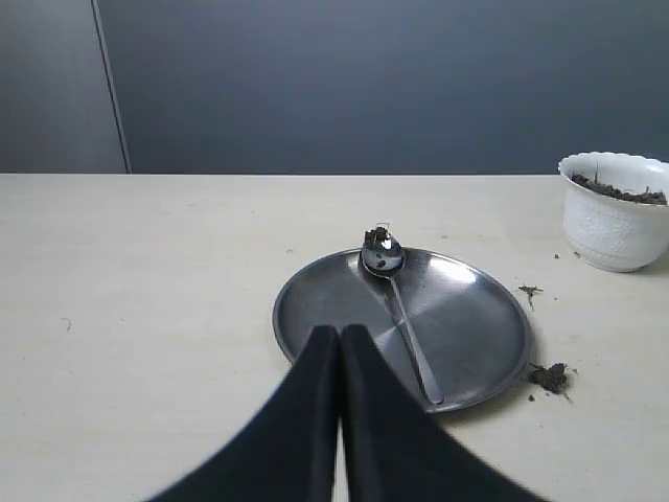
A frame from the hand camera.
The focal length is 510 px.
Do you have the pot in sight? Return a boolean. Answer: True
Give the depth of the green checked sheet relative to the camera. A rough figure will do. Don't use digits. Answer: Green checked sheet not visible.
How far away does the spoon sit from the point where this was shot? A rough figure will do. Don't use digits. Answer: Four hundred forty-two millimetres.
